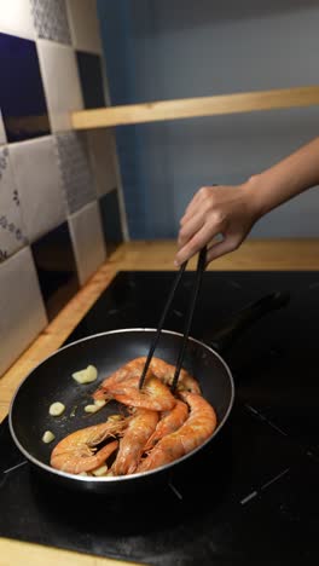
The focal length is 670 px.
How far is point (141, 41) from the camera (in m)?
1.196
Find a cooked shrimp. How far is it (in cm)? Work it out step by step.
Location: (155, 369)
Endpoints: (109, 375), (193, 377)
Apparent span = sqrt((193 - 109)^2 + (377 - 375)^2) = 84 px
Actual span: about 10.8 cm
Depth = focal length * actual span / apparent span = 670 * 10.8 / 84 = 86.1 cm
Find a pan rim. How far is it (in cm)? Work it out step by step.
Location: (132, 475)
Endpoints: (16, 444), (231, 374)
Apparent span = sqrt((231 - 16)^2 + (444 - 374)^2) = 226 px
Actual span: about 22.2 cm
Depth = focal length * actual span / apparent span = 670 * 22.2 / 226 = 65.8 cm
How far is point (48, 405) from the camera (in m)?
0.838
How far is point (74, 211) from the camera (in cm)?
111.1
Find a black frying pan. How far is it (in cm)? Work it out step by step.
Location: (106, 363)
Endpoints: (12, 435), (288, 300)
Apparent span = sqrt((288 - 12)^2 + (435 - 300)^2) = 307 px
Actual span: about 39.0 cm
Depth = focal length * actual span / apparent span = 670 * 39.0 / 307 = 85.1 cm
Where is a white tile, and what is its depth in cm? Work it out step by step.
Location: (38, 185)
Endpoints: (32, 139), (45, 232)
Apparent span = sqrt((45 - 32)^2 + (232 - 139)^2) = 94 px
Actual span: about 13.8 cm
Depth = focal length * actual span / apparent span = 670 * 13.8 / 94 = 98.4 cm
